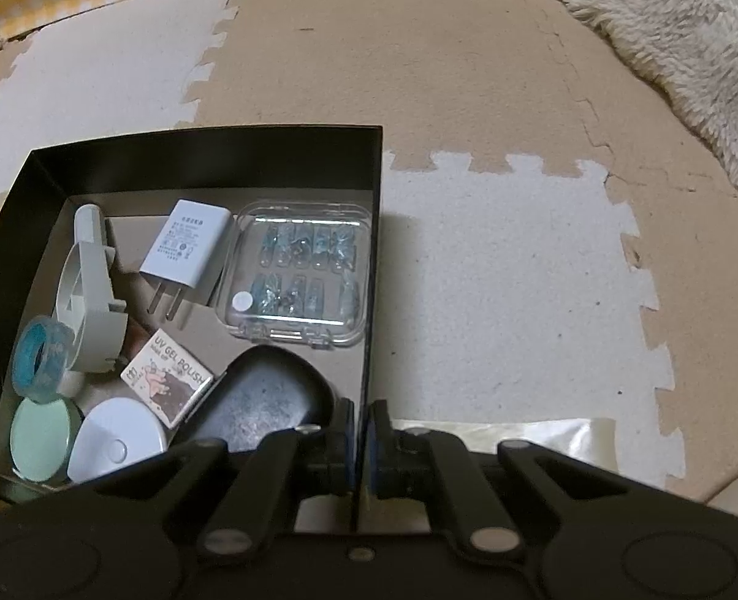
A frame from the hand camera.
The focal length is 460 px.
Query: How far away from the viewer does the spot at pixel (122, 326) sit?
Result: ~18.8 centimetres
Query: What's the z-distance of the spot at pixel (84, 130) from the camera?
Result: ~29.3 centimetres
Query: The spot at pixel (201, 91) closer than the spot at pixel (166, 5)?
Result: Yes
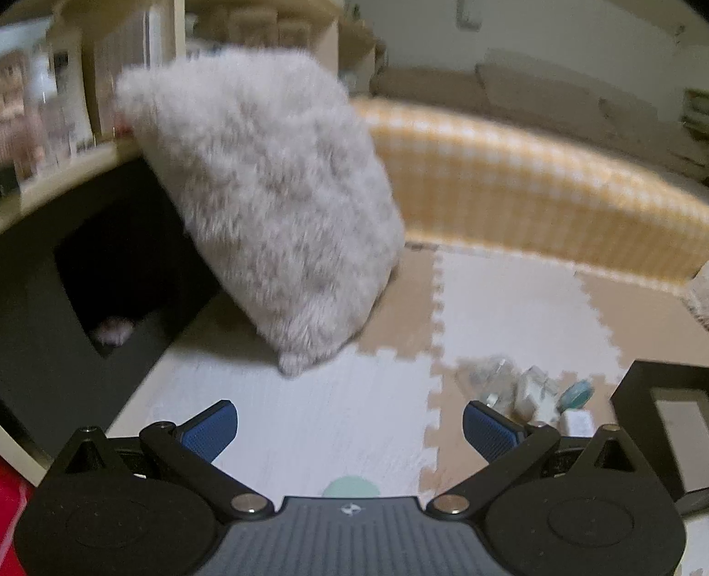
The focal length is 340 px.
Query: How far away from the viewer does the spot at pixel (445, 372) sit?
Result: ~36.9 centimetres
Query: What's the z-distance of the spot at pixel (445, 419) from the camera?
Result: ~31.6 centimetres
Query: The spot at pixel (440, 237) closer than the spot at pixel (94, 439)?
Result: No
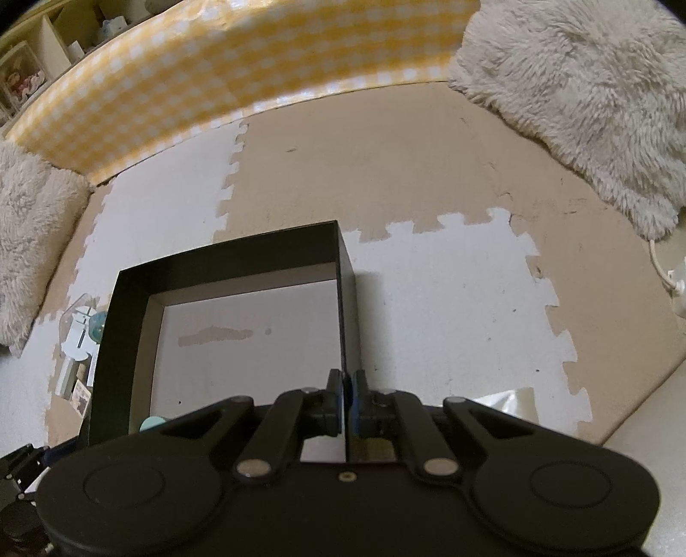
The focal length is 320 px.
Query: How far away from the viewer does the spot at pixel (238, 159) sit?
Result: ~37.1 centimetres
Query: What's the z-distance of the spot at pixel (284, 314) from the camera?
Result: ~24.9 centimetres
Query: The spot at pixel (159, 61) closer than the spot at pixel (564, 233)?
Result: No
